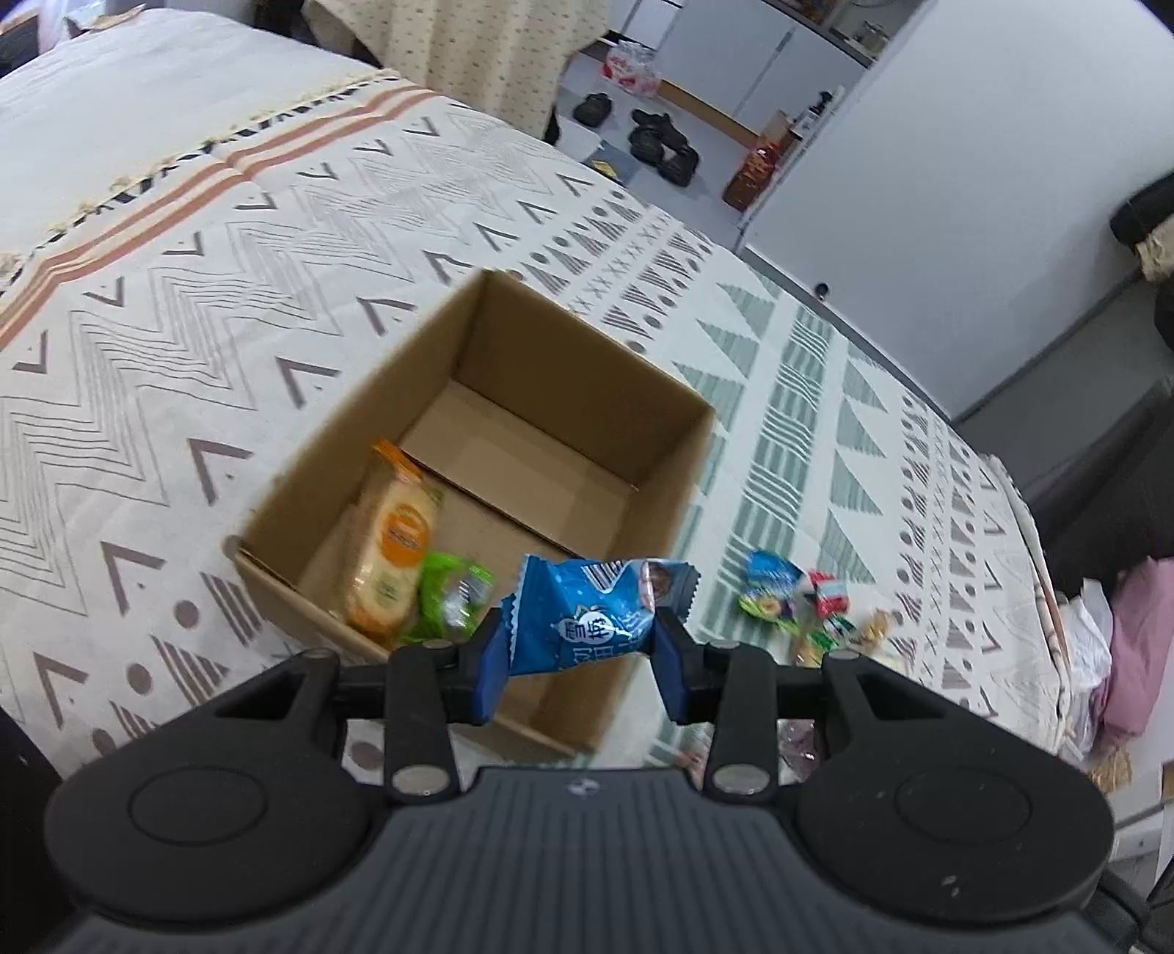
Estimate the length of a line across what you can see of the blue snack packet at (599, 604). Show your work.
Actual size ≈ 2.5 cm
Endpoints: (597, 659), (601, 562)
Size in the image = sqrt((601 - 597)^2 + (659 - 562)^2) = 97 px
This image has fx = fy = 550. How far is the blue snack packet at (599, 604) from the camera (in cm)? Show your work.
Depth = focal length * actual size / size in the image = 550 * 2.5 / 97 = 14.2 cm
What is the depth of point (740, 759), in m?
0.064
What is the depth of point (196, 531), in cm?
24.1
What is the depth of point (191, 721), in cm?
6.0
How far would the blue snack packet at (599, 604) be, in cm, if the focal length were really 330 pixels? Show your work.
Depth = focal length * actual size / size in the image = 330 * 2.5 / 97 = 8.5 cm
